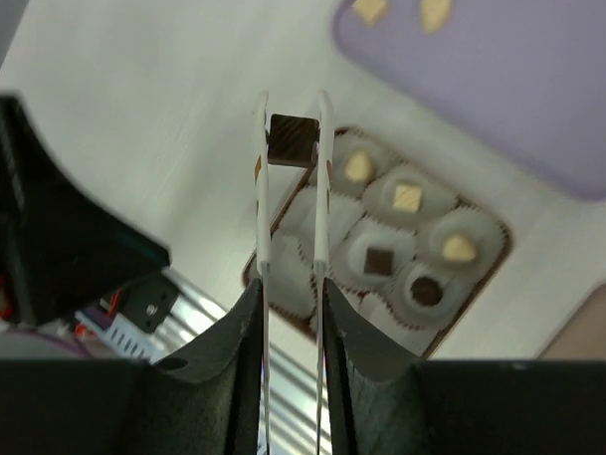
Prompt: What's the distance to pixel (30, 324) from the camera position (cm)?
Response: about 17.4 cm

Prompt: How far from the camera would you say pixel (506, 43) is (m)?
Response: about 0.357 m

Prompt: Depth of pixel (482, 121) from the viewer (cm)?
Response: about 36.5 cm

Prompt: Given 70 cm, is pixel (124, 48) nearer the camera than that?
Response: yes

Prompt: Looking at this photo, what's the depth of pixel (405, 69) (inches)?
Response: about 14.8 in

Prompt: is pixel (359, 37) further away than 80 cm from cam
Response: no

